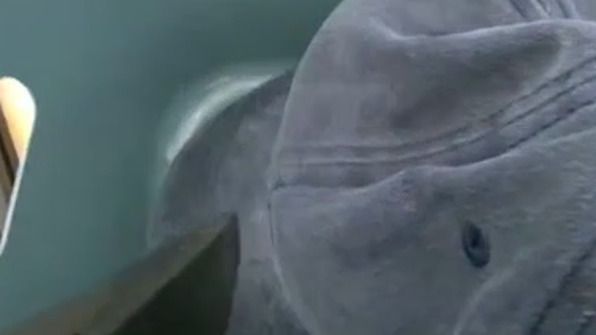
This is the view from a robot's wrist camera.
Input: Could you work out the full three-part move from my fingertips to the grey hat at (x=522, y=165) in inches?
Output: 0.8 inches right, 0.9 inches up and 0.8 inches back in the gripper frame.
